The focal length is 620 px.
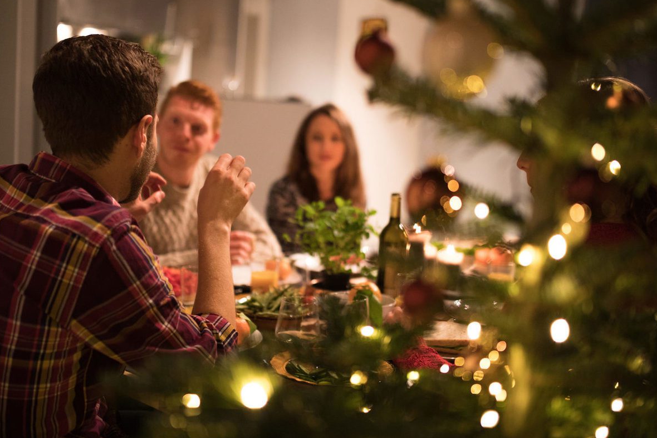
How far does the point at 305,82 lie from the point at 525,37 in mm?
4429

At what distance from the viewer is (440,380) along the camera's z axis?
53cm

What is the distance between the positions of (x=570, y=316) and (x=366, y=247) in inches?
61.3

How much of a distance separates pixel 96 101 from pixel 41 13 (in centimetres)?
90

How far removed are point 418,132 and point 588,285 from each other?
15.9 feet

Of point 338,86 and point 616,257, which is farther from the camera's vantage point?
point 338,86

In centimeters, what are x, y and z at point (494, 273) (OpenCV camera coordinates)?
(43, 14, 161)

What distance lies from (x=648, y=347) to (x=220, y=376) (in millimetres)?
446

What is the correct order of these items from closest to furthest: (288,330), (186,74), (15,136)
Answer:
(288,330) → (15,136) → (186,74)

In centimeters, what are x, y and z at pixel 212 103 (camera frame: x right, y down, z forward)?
(-46, -46, 246)

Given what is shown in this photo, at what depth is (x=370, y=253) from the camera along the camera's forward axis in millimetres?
582

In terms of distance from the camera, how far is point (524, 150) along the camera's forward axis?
47cm

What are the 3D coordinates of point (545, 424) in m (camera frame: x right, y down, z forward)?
(0.18, 0.17, 0.51)

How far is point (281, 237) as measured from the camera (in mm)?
3037

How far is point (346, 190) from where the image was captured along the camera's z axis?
10.3 feet

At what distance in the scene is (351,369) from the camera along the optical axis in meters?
0.57

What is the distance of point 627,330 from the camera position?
581mm

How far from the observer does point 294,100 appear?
13.5ft

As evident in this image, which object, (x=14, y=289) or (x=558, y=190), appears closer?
(x=558, y=190)

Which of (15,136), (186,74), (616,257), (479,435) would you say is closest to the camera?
(616,257)

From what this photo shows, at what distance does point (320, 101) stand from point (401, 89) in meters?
4.37

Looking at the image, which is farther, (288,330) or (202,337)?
(288,330)

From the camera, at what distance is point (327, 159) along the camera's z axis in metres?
3.10
